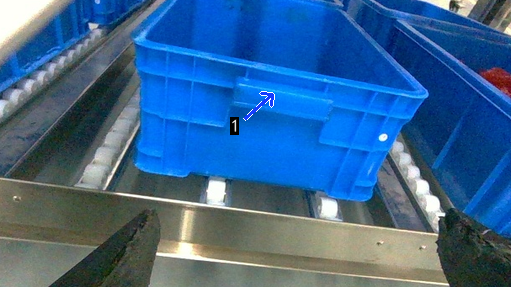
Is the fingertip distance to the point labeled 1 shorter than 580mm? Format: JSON {"result": true}
